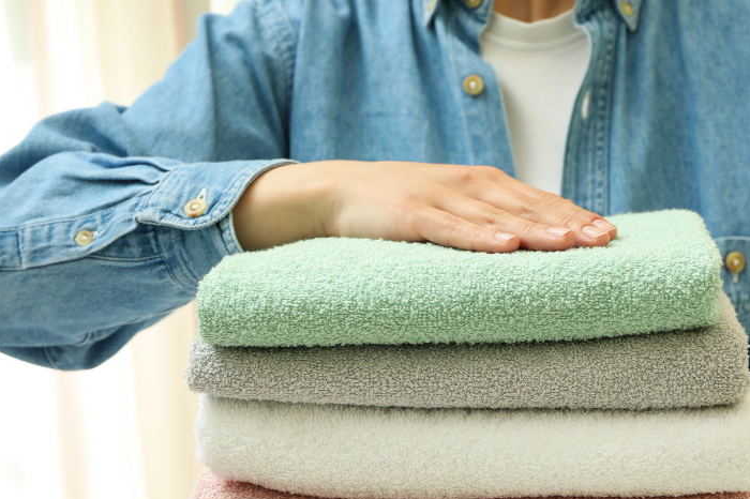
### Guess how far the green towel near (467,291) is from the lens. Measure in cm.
about 62.0 cm

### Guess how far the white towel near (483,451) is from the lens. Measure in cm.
about 66.4 cm

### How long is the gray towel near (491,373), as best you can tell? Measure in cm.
about 33.8 cm

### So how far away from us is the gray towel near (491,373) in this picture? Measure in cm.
about 65.0 cm

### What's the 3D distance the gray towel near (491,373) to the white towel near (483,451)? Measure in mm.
about 50 mm

